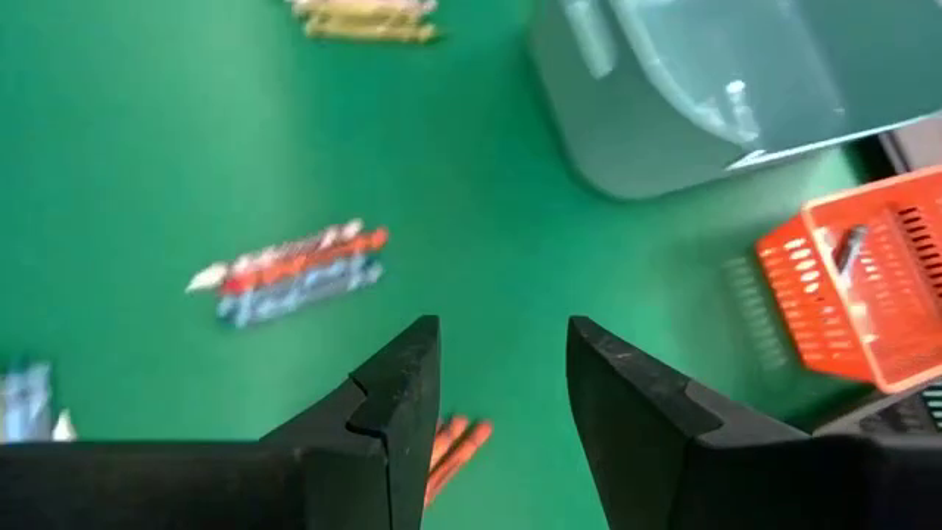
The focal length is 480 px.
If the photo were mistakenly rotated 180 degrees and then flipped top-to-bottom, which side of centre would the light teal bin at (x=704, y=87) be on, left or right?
left
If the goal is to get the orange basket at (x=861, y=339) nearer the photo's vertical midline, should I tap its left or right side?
right
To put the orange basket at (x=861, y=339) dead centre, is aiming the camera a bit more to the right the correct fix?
yes
